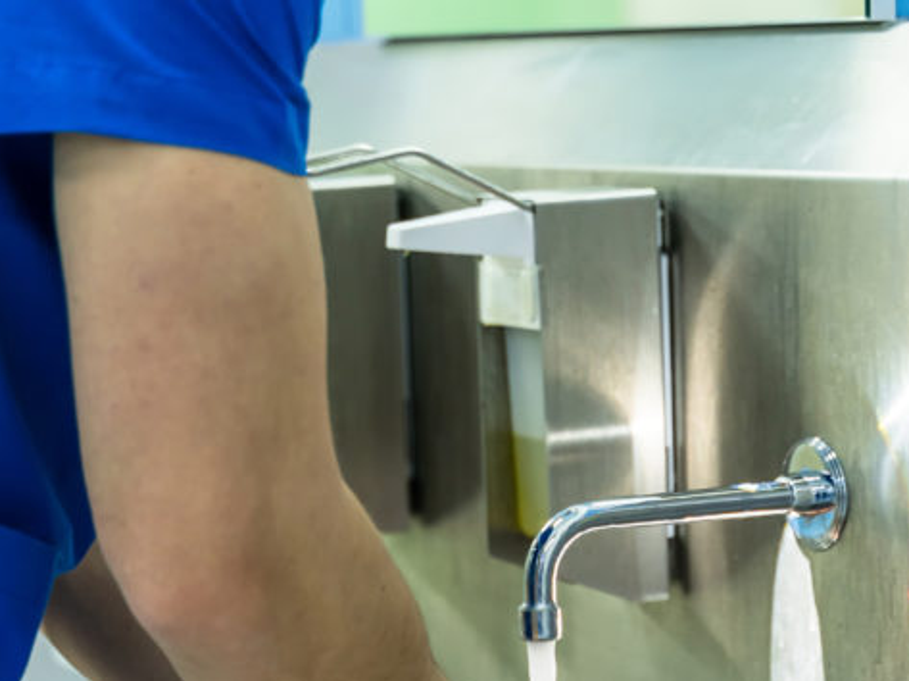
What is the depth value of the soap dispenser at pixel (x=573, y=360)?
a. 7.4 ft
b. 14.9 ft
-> a
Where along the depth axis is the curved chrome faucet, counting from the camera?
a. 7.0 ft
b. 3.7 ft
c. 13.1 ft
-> a
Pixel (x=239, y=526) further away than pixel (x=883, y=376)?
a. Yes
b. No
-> b
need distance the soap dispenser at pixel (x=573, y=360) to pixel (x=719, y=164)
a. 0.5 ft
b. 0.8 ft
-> a
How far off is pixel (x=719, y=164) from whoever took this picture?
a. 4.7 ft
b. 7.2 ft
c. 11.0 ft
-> b
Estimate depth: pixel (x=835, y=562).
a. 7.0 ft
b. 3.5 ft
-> a
